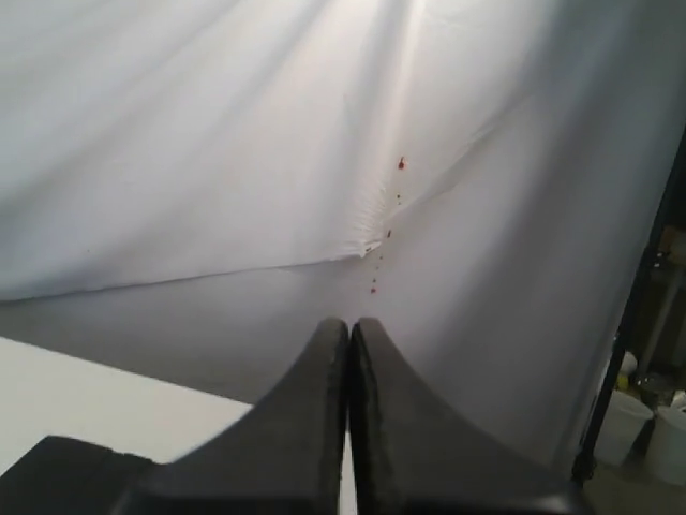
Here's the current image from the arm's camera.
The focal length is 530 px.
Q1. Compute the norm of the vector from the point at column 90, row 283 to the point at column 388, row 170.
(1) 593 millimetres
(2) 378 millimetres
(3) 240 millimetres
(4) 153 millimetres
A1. 1

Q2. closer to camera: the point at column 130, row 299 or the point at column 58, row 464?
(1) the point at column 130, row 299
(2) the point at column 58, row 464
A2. 2

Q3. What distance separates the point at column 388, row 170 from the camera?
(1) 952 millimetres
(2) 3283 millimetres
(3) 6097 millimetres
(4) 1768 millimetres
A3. 1

